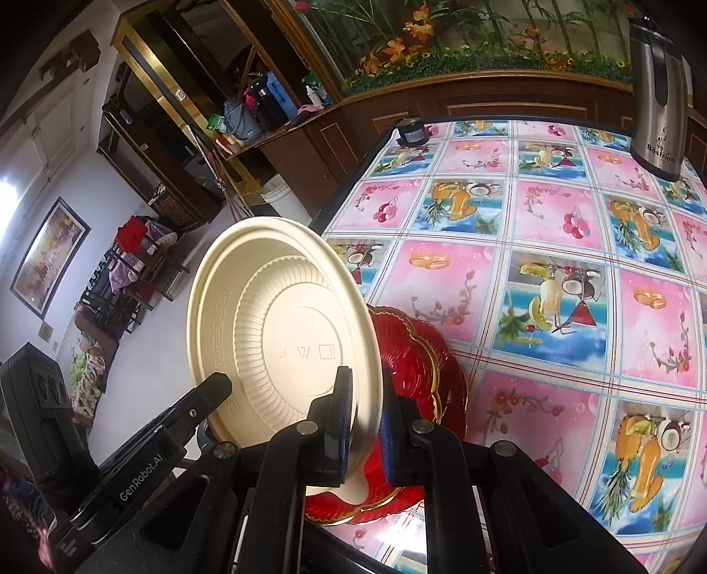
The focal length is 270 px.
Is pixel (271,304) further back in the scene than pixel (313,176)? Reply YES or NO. NO
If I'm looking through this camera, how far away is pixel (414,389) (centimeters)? Estimated at 15.3 cm.
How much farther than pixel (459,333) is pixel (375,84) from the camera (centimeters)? Just about 76.8 cm.
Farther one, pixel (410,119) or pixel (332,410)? Pixel (410,119) lies farther out.
